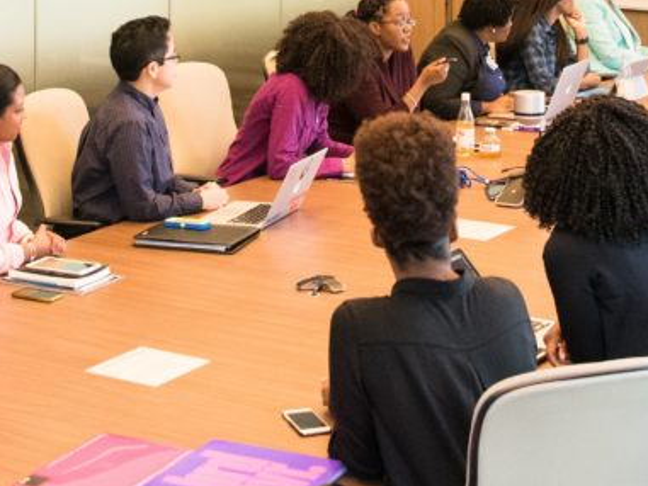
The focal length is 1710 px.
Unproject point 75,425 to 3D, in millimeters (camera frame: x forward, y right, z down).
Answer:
(3417, -494, 364)

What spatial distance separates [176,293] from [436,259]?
1470 mm

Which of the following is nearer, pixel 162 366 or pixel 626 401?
pixel 626 401

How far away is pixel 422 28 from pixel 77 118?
5.23 m

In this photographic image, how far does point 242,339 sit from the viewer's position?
158 inches

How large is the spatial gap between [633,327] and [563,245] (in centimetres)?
23

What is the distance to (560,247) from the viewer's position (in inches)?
143

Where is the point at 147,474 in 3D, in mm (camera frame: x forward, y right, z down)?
(3119, -321, 422)

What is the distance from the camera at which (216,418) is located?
11.4 ft

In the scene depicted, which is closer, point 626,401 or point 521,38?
point 626,401

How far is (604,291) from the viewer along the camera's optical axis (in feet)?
11.9

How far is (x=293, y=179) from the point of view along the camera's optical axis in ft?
17.0

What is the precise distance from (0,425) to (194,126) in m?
3.15

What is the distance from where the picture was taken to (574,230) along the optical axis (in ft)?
12.0

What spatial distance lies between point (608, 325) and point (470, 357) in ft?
2.39

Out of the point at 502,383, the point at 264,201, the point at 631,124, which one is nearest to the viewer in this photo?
the point at 502,383

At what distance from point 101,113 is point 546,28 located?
2.79 m

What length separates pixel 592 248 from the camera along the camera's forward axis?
11.8 ft

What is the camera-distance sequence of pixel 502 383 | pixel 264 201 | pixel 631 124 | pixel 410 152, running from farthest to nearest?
pixel 264 201 > pixel 631 124 > pixel 410 152 > pixel 502 383

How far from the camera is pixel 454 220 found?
313cm

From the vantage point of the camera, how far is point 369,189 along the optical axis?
313 centimetres

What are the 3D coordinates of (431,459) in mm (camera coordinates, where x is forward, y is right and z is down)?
(2987, 187, 379)

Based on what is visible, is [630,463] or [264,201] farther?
[264,201]
